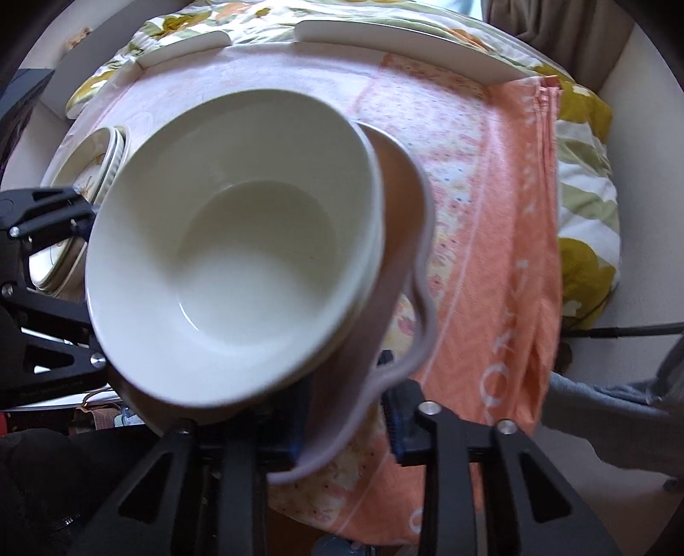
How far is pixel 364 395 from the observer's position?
0.073 meters

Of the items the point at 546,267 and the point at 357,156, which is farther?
the point at 546,267

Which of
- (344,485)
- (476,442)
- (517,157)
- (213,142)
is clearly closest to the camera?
(476,442)

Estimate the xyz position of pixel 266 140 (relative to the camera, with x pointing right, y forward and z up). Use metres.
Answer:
(-0.033, 0.096, 0.065)

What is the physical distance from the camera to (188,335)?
0.098 meters

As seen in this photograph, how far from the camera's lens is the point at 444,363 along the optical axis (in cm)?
13.3

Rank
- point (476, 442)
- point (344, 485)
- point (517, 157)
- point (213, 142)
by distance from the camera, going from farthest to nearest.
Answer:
1. point (517, 157)
2. point (344, 485)
3. point (213, 142)
4. point (476, 442)

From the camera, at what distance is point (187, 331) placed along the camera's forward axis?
0.100m

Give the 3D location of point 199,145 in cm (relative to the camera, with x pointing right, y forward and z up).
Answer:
(-6.4, 9.1, 6.5)

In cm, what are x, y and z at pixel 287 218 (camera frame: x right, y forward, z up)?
(-2.5, 11.2, 3.3)

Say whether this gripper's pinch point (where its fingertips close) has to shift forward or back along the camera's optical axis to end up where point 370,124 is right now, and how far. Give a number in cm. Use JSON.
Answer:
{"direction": "forward", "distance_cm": 3.7}

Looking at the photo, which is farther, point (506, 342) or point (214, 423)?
point (506, 342)

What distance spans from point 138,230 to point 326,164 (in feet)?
0.289

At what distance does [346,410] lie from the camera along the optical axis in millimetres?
75

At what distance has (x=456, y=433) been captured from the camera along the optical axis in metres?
0.065

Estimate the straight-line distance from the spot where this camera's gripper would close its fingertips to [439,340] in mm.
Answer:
53

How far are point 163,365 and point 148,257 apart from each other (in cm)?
5.5

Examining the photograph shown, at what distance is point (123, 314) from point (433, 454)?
0.382 ft

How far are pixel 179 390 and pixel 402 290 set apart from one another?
0.075 m

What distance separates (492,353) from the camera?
131mm

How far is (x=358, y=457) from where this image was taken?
0.125 meters

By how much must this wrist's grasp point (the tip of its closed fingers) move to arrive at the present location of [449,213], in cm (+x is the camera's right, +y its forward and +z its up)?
(6.5, 2.0, 8.5)

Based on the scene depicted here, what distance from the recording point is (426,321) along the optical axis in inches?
2.98

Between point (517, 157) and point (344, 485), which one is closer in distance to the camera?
point (344, 485)

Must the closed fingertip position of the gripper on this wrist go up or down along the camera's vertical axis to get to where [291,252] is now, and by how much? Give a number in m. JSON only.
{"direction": "up", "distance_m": 0.053}

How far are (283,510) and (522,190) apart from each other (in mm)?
253

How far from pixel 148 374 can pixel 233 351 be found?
4.1cm
